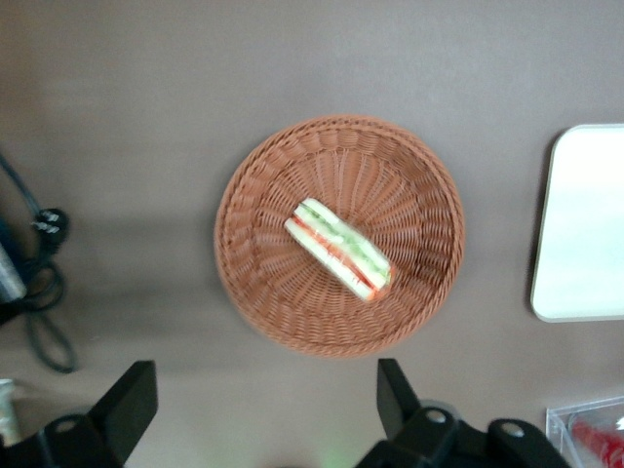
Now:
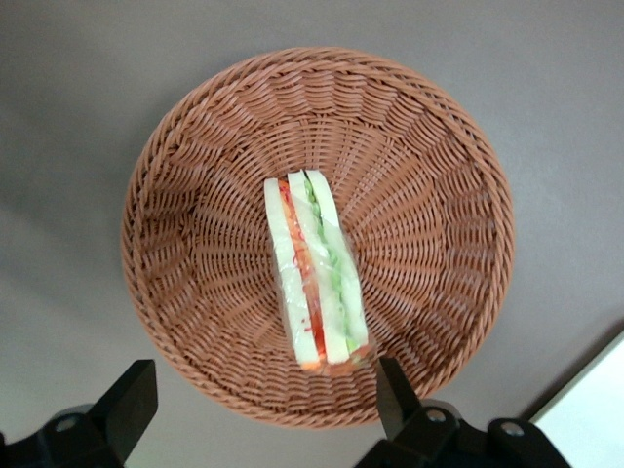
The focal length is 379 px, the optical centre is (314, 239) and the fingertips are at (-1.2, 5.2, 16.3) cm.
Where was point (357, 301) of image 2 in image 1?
[372, 250]
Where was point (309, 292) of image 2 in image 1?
[347, 264]
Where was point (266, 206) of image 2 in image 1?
[295, 236]
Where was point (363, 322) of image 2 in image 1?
[382, 259]
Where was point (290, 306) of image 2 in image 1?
[342, 277]
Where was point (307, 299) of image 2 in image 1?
[349, 267]
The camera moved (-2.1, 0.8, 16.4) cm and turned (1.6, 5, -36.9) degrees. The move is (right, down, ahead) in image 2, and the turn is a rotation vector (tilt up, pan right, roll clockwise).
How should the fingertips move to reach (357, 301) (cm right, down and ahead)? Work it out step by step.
Match in image 1: (372, 250)
Lens distortion: small
Corrected for the turn = (372, 250) rotated by (-1.6, -5, 36.9) degrees = (319, 282)
Shift in x = 319 − 357 = -38 px
Pixels from centre = 319 − 314 = 5 px
Depth = (focal length × move right − pixels from centre × move ahead) / shift = (379 × (-2.1) − 5 × 16.4) / (-38) = (-795.9 − 82) / (-38) = -877.9 / (-38) = 23.1 cm
Right of the camera = (x − centre x) × depth / focal length = (357 − 314) × 23.1 / 379 = 2.6 cm
Down from the camera = (y − centre y) × depth / focal length = (301 − 239) × 23.1 / 379 = 3.8 cm
From the fingertips = (right, down, depth) − fingertips = (2.6, 3.8, 23.1) − (-1.2, 5.2, 16.3) = (3.8, -1.4, 6.8) cm
Between the fingers? no
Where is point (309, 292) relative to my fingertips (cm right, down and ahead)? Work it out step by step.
Match in image 1: (347, 264)
Lens distortion: small, but the parallax is too slight for a reliable depth
Estimated depth ≈ 23.2 cm
Right of the camera = (x − centre x) × depth / focal length = (309 − 314) × 23.2 / 379 = -0.3 cm
Down from the camera = (y − centre y) × depth / focal length = (292 − 239) × 23.2 / 379 = 3.2 cm
From the fingertips = (right, down, depth) − fingertips = (-0.3, 3.2, 23.2) − (-1.2, 5.2, 16.3) = (0.9, -2.0, 6.9) cm
Between the fingers? no
